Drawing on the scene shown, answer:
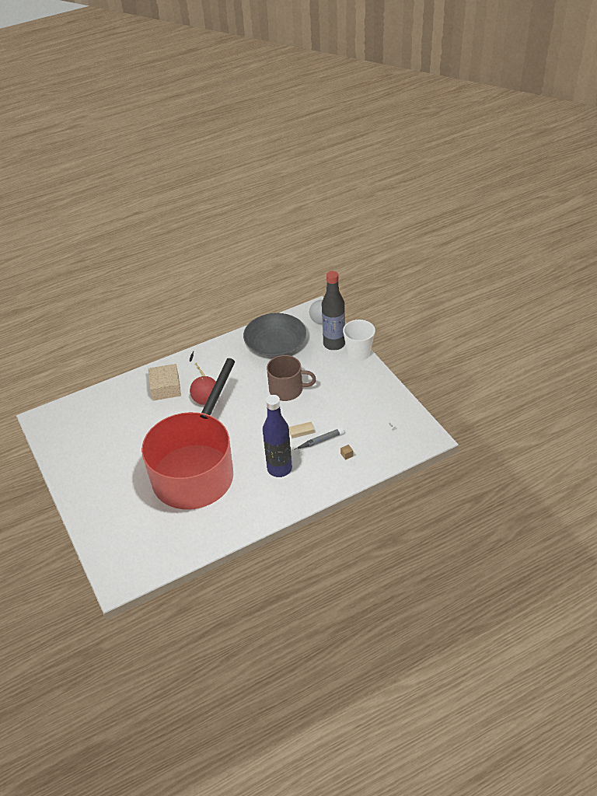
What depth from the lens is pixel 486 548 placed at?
2.775 meters

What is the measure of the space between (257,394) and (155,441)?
32.1 cm

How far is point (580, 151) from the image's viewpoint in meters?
4.366

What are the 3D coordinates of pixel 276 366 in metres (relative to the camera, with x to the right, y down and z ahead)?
(-0.057, -0.080, 2.247)

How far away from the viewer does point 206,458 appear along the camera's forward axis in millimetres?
2102

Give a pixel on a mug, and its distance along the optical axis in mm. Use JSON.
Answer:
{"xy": [290, 371], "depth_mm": 2267}

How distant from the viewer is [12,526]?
292.6 cm

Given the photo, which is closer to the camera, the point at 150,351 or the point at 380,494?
the point at 380,494

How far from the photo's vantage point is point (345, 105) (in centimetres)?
480.8

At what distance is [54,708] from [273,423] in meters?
1.164

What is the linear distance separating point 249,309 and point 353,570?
4.357 feet

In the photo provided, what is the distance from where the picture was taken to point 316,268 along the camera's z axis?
12.511 ft

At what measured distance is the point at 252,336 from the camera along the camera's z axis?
238.0 cm

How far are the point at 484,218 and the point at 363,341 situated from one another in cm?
200.5

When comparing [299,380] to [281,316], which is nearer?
[299,380]

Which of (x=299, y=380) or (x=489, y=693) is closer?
(x=299, y=380)

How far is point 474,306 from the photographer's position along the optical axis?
3587mm

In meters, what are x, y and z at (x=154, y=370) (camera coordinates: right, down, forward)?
(-0.372, -0.071, 2.267)

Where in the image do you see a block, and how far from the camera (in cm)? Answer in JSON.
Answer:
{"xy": [301, 430], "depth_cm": 213.5}
